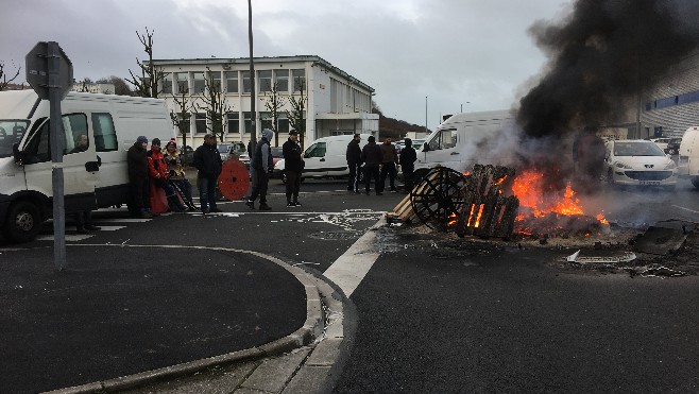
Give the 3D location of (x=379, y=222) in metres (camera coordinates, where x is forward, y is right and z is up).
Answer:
(11.17, 0.60, -0.50)

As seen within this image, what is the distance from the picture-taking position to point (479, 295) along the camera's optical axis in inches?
228

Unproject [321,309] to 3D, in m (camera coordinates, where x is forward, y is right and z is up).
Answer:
(5.22, -0.26, -1.04)

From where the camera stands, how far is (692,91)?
60.1ft

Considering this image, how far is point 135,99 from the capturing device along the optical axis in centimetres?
1262

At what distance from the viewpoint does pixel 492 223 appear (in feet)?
28.4

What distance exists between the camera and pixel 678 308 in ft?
17.1

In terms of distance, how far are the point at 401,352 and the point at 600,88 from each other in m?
7.41

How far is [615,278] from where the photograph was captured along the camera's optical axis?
6.40m

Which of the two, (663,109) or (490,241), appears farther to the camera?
(663,109)

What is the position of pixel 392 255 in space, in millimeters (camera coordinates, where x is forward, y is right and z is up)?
(7969, 605, -822)

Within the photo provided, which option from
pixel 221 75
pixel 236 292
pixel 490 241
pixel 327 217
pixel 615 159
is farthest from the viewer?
pixel 221 75

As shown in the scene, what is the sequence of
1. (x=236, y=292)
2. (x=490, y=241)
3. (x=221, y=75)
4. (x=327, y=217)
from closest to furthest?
1. (x=236, y=292)
2. (x=490, y=241)
3. (x=327, y=217)
4. (x=221, y=75)

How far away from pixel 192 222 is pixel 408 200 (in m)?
4.40

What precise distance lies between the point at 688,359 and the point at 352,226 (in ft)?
23.6

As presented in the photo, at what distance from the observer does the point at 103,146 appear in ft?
36.7

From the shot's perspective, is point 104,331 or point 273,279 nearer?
point 104,331

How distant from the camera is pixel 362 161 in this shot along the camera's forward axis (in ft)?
58.0

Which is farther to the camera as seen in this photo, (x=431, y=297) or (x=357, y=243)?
(x=357, y=243)

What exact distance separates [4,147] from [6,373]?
6605 mm

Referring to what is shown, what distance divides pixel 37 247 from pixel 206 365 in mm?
6002

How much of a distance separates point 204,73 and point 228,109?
425cm

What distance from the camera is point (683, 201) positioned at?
14.5m
